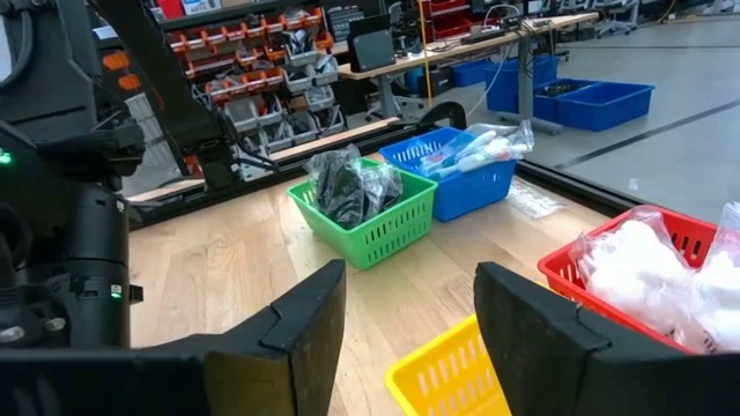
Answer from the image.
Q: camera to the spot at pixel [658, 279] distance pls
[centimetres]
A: About 21.6 cm
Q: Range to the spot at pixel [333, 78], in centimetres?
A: About 210.5 cm
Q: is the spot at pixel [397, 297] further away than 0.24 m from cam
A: Yes
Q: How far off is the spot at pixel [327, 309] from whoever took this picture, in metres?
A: About 0.080 m
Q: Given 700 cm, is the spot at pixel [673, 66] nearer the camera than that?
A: Yes
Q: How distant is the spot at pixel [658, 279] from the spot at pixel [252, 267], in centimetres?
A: About 36.4 cm
